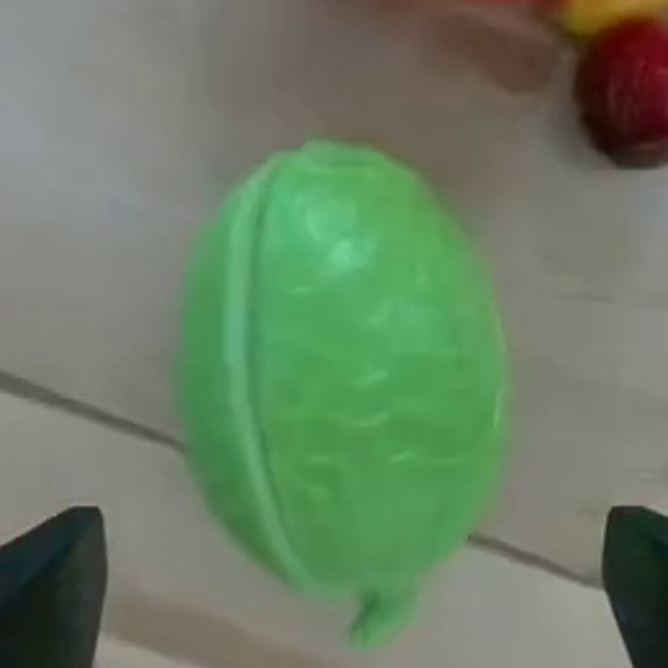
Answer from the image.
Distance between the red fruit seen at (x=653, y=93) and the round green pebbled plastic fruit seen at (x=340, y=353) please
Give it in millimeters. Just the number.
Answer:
62
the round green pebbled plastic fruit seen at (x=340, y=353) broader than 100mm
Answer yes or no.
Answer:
No.
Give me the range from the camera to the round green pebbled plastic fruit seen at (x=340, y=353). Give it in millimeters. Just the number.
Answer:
110
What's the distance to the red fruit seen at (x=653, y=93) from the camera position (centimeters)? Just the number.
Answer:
12.3
